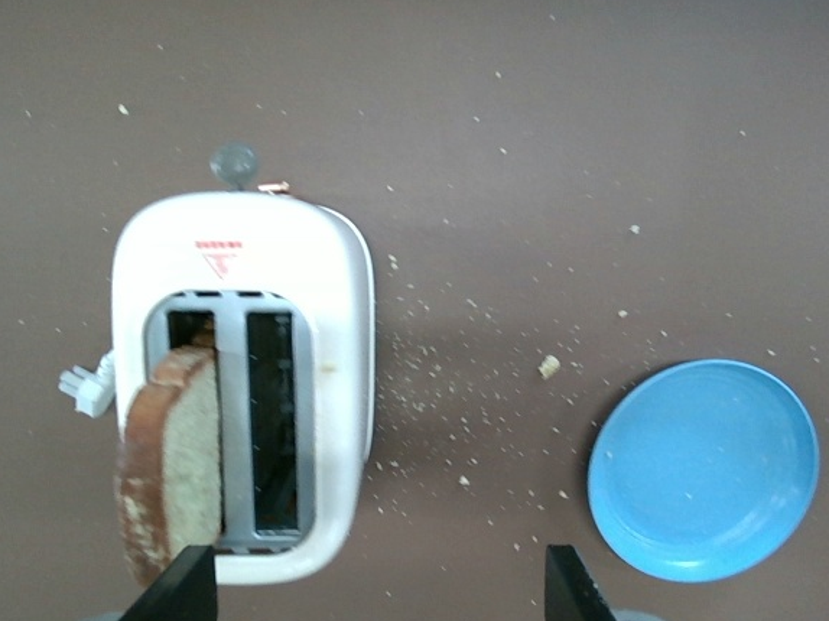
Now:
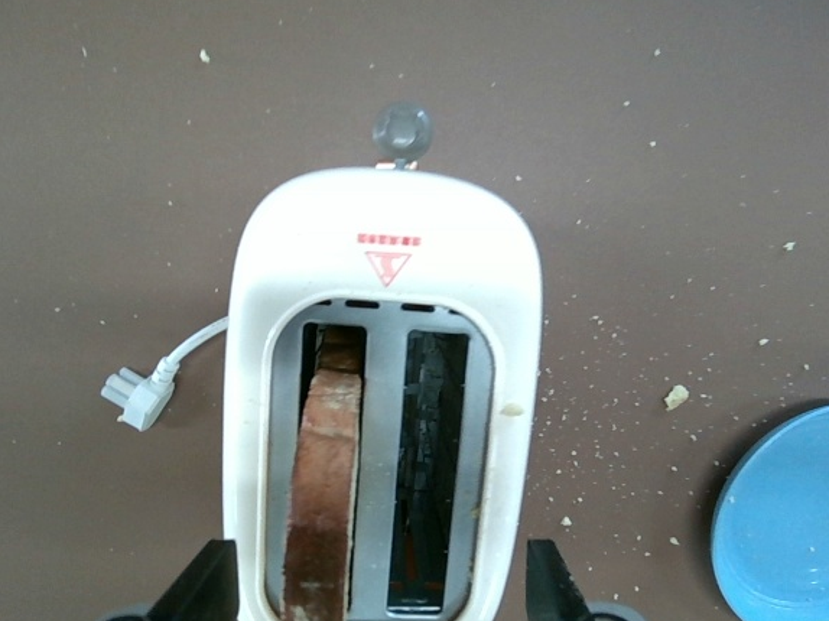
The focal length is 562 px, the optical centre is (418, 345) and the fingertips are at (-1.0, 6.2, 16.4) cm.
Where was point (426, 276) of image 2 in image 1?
[250, 270]
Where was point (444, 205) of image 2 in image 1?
[259, 216]
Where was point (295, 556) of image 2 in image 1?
[124, 462]
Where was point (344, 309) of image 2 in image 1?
[196, 299]
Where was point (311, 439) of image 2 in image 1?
[150, 388]
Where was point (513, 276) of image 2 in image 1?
[320, 266]
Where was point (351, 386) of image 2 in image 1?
[195, 353]
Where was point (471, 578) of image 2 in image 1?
[314, 503]
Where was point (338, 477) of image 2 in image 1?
[157, 409]
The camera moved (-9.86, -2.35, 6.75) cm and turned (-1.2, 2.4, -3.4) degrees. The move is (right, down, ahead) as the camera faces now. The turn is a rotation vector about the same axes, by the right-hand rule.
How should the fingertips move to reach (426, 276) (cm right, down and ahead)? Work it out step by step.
Match in image 1: (250, 270)
Lens distortion: small
Without the rotation = (250, 270) rotated by (1.2, -2.4, 3.4) degrees = (229, 246)
Shift in x = 229 - 426 = -197 px
Pixels from centre = 229 - 418 = -189 px
Depth = (focal length · move right - pixels from centre · move ahead) / shift = (562 · (-9.86) - (-189) · 6.75) / (-197) = (-5541.32 - (-1275.75)) / (-197) = -4265.57 / (-197) = 21.7 cm
Right of the camera = (x - centre x) · depth / focal length = (426 - 418) · 21.7 / 562 = 0.3 cm
Down from the camera = (y - centre y) · depth / focal length = (276 - 345) · 21.7 / 562 = -2.7 cm
From the fingertips = (right, down, depth) - fingertips = (0.3, -2.7, 21.7) - (-1.0, 6.2, 16.4) = (1.3, -8.9, 5.3) cm
Would the fingertips close on that exact spot? no
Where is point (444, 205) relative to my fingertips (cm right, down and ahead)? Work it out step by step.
Match in image 1: (259, 216)
Lens distortion: small
Without the rotation = (259, 216) rotated by (1.2, -2.4, 3.4) degrees = (241, 192)
Shift in x = 241 - 444 = -203 px
Pixels from centre = 241 - 418 = -177 px
Depth = (focal length · move right - pixels from centre · move ahead) / shift = (562 · (-9.86) - (-177) · 6.75) / (-203) = (-5541.32 - (-1194.75)) / (-203) = -4346.57 / (-203) = 21.4 cm
Right of the camera = (x - centre x) · depth / focal length = (444 - 418) · 21.4 / 562 = 1.0 cm
Down from the camera = (y - centre y) · depth / focal length = (205 - 345) · 21.4 / 562 = -5.3 cm
From the fingertips = (right, down, depth) - fingertips = (1.0, -5.3, 21.4) - (-1.0, 6.2, 16.4) = (2.0, -11.5, 5.0) cm
Would the fingertips close on that exact spot? no
